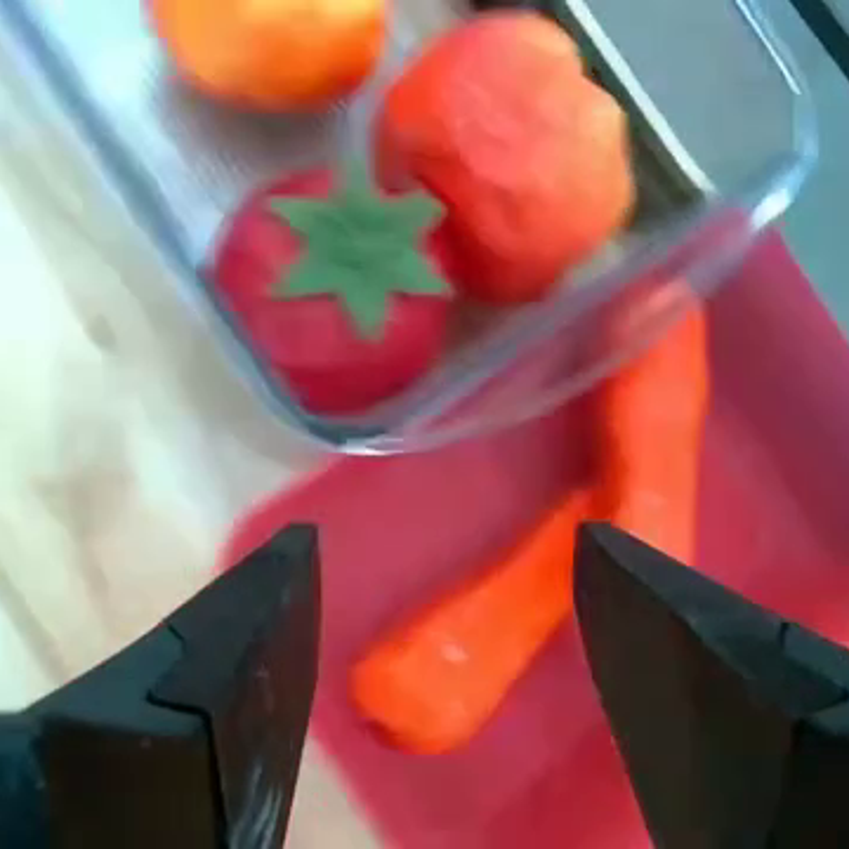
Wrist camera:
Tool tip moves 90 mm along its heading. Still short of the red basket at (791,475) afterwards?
yep
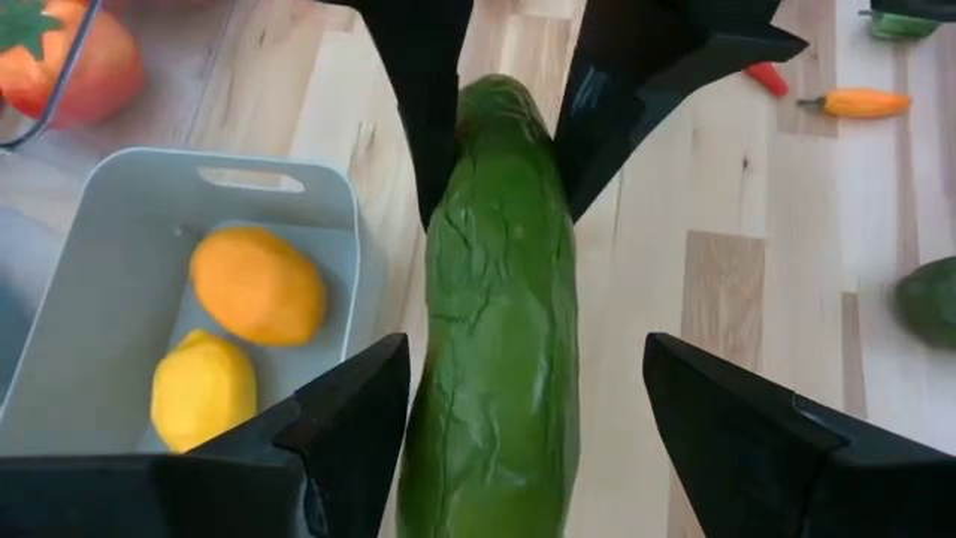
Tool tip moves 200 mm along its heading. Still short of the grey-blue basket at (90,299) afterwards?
nope
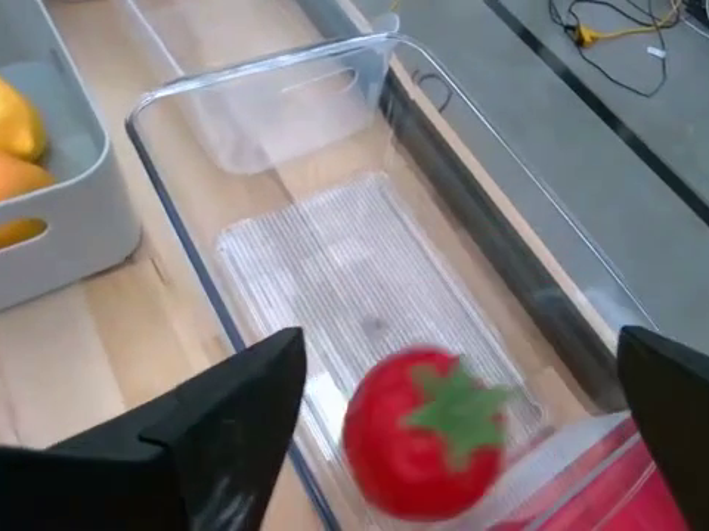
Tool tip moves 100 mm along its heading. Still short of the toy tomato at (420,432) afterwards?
nope
